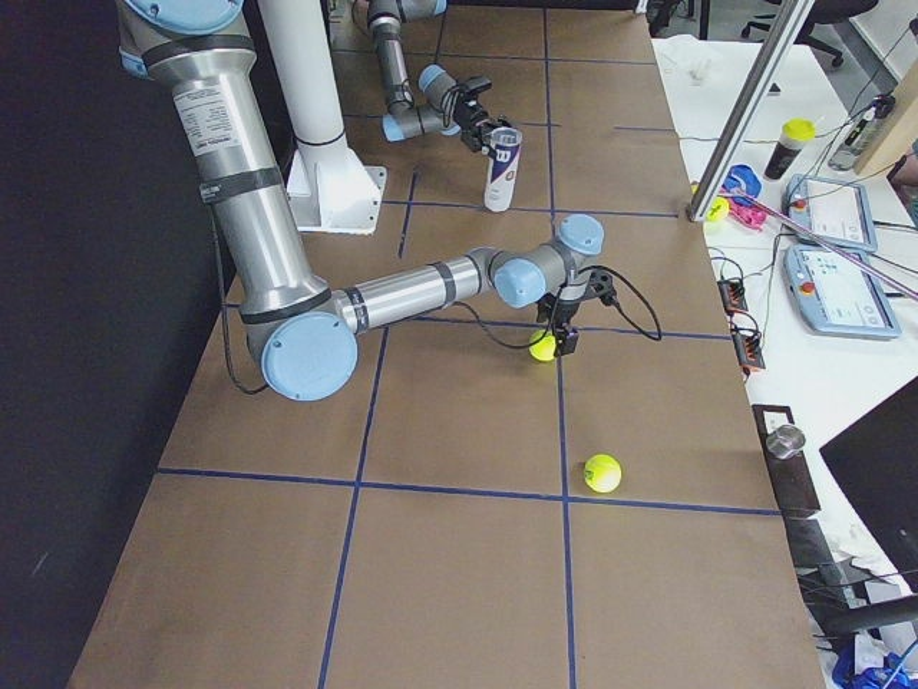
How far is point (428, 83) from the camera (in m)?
1.381
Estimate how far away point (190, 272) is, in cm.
127.0
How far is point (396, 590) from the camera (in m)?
0.917
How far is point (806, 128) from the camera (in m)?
1.564
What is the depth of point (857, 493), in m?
0.941
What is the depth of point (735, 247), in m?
1.534
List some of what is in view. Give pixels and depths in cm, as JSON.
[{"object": "blue cloth", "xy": [742, 183], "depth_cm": 167.8}, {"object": "spare tennis balls on desk", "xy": [720, 208], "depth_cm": 154.6}, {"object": "black computer monitor", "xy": [875, 462], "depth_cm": 88.4}, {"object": "aluminium frame post", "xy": [786, 26], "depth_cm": 101.9}, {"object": "metal cup", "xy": [782, 442], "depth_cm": 108.0}, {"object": "dark bottle yellow lid", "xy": [796, 131], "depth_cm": 156.2}]
